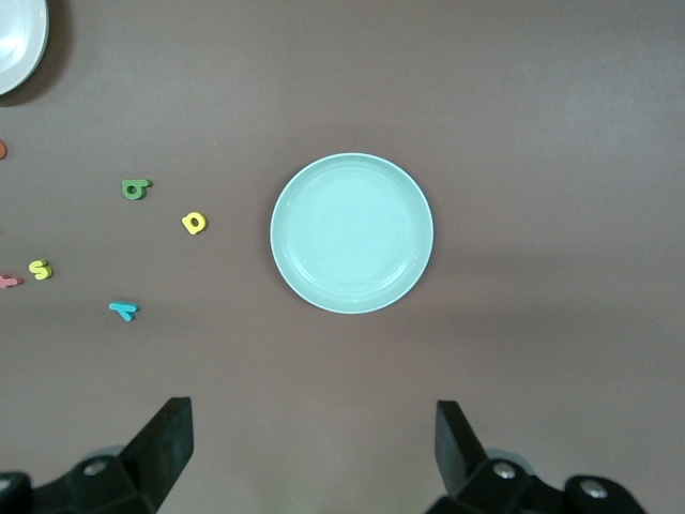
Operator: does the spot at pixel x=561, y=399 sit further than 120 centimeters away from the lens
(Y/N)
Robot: N
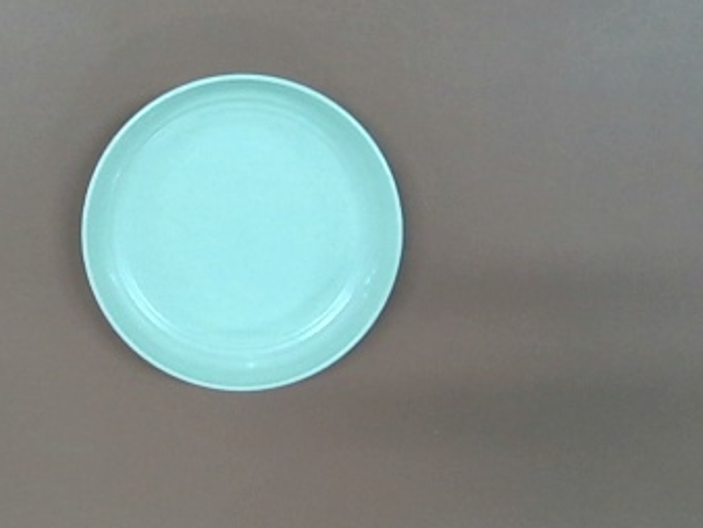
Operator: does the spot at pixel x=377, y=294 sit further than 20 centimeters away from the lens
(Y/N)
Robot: Y
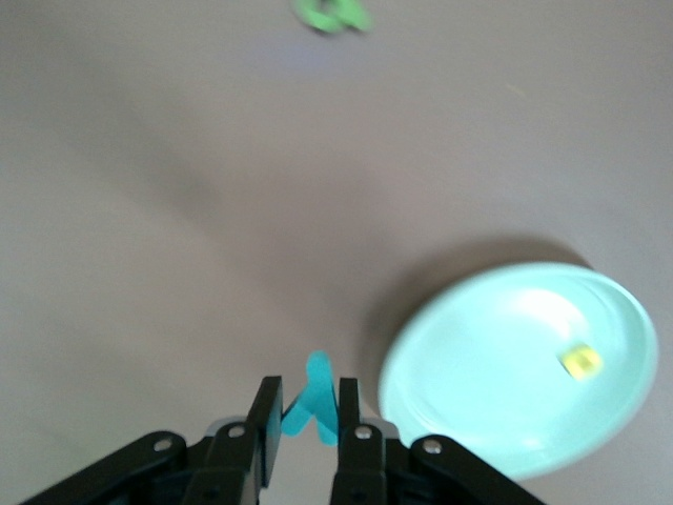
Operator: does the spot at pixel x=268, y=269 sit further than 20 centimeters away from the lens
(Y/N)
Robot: Y
